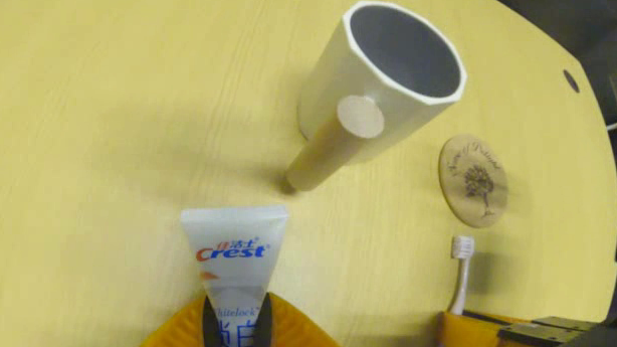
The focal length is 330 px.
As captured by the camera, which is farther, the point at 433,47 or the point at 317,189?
the point at 317,189

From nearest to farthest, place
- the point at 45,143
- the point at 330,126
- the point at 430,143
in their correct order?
the point at 330,126 < the point at 45,143 < the point at 430,143

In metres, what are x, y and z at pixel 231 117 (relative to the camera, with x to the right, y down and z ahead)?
(-0.056, -0.048, 0.231)

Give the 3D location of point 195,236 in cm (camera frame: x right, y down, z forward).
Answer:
(-5.0, 3.3, 13.7)

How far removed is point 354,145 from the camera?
0.454 feet

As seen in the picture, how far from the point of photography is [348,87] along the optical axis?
0.549 feet

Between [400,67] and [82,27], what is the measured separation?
28.9cm

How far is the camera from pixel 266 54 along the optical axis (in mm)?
265

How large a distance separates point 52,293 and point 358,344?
0.697ft

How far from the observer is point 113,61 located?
22.0 cm

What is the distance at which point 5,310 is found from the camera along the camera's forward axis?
12.6 centimetres

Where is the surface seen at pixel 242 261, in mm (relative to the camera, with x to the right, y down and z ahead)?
(-28, 44, 136)

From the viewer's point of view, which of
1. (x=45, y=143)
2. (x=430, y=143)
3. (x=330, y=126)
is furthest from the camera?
(x=430, y=143)

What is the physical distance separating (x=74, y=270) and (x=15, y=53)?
0.25 metres

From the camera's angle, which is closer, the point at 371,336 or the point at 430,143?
the point at 371,336

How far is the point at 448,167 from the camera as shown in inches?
10.54

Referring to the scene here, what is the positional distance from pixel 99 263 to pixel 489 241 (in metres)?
0.32

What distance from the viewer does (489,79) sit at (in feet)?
1.18

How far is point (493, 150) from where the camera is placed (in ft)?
1.00

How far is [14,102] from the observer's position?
0.585 feet

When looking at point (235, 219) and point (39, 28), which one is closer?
point (235, 219)

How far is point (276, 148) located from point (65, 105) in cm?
17.3

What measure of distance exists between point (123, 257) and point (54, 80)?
7.13 inches
